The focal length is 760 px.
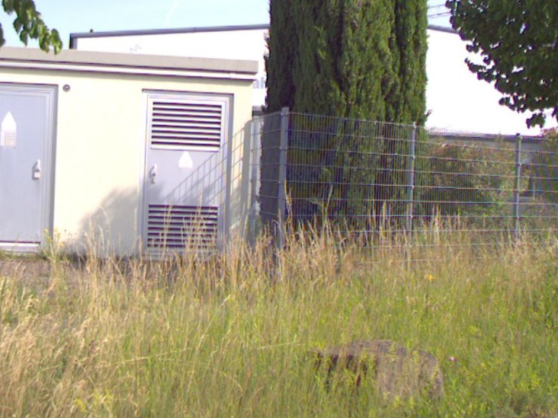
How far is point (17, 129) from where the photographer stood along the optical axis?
9.68 m

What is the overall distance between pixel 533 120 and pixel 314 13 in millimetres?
3305

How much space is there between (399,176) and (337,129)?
5.03ft

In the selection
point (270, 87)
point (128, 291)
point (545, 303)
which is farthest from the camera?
point (270, 87)

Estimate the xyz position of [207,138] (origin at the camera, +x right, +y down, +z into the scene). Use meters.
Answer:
(-0.99, -0.93, 10.44)

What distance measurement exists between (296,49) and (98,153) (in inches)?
146

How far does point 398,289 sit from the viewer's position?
20.6ft

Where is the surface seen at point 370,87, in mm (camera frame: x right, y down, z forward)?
(1213, -1641, 10909)

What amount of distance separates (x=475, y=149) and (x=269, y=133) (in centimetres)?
1552

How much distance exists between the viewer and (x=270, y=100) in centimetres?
1243

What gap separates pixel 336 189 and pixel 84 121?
362 cm

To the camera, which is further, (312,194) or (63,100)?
(312,194)

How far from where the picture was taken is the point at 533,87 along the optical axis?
28.0 ft

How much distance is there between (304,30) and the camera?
1125cm

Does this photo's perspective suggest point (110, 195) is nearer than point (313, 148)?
Yes

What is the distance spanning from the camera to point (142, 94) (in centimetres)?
1013

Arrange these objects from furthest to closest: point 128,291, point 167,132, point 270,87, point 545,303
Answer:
point 270,87
point 167,132
point 128,291
point 545,303

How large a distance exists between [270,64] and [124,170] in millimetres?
3445

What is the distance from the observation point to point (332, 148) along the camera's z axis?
10888 mm

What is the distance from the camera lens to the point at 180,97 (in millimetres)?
10547

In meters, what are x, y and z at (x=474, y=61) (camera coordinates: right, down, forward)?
(2.10, -1.58, 8.93)

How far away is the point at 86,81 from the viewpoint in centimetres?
988
